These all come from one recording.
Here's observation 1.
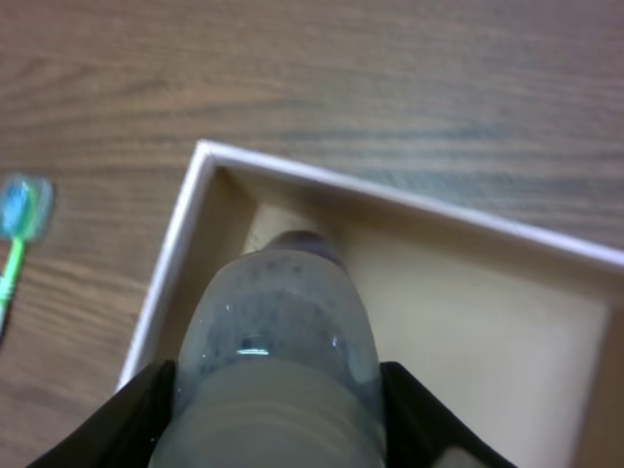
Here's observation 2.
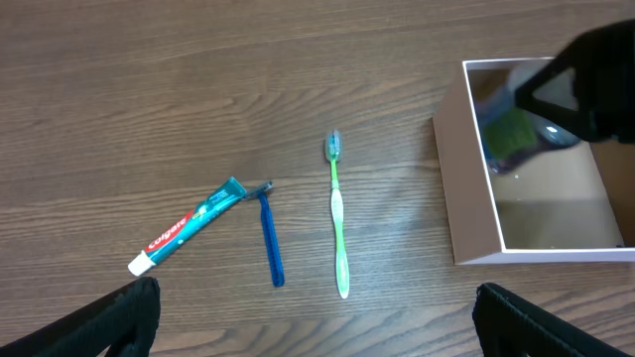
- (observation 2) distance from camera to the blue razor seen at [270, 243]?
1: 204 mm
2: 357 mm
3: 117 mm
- 2
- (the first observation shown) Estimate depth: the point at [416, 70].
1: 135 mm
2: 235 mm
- 2
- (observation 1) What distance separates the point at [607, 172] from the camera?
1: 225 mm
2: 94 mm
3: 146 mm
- 1
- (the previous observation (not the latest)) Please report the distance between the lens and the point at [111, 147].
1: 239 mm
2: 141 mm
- 1
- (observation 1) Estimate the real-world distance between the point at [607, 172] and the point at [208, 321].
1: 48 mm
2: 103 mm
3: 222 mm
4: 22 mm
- 3
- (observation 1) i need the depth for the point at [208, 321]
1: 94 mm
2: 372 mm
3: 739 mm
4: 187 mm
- 1
